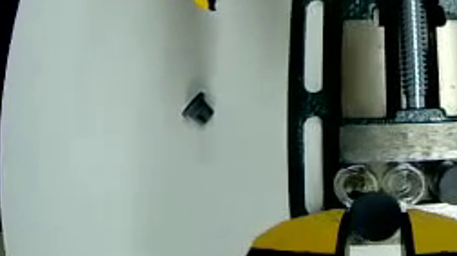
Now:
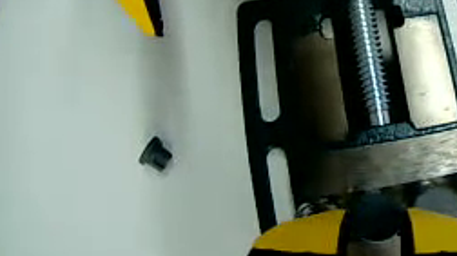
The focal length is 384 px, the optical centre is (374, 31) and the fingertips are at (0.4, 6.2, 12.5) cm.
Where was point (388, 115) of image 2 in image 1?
[424, 100]
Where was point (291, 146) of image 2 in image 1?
[329, 117]
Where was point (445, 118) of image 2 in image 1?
out of view
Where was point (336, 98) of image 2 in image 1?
[378, 80]
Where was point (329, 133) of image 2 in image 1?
[368, 109]
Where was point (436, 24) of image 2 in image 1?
out of view
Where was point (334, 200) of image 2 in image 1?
[368, 169]
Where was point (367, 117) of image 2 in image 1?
[405, 99]
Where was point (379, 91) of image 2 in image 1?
[420, 79]
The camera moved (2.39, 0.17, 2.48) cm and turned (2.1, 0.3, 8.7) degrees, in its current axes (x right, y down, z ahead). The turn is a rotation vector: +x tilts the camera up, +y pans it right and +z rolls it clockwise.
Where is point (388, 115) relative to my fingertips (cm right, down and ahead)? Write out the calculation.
In image 1: (424, 100)
Lens distortion: small
Corrected for the turn = (424, 100) rotated by (-2.1, -0.3, -8.7) degrees = (433, 106)
Parallax in x = 433 - 388 = 45 px
Pixels from centre = 433 - 374 = 59 px
Depth = (focal length * move right - pixels from centre * move ahead) / parallax = (384 * 2.39 - 59 * 2.48) / 45 = (917.76 - 146.32) / 45 = 771.44 / 45 = 17.1 cm
Right of the camera = (x - centre x) * depth / focal length = (388 - 374) * 17.1 / 384 = 0.6 cm
Down from the camera = (y - centre y) * depth / focal length = (115 - 31) * 17.1 / 384 = 3.7 cm
From the fingertips = (right, down, depth) - fingertips = (0.6, 3.7, 17.1) - (0.4, 6.2, 12.5) = (0.2, -2.5, 4.6) cm
Between the fingers? no
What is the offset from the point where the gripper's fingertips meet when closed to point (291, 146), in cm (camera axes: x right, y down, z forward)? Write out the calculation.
In image 1: (329, 117)
Lens distortion: too large to triangulate
Depth ≈ 18.4 cm
Right of the camera ≈ -4.2 cm
Down from the camera ≈ 5.8 cm
From the fingertips = (right, down, depth) - fingertips = (-4.2, 5.8, 18.4) - (0.4, 6.2, 12.5) = (-4.6, -0.4, 5.9) cm
Between the fingers? no
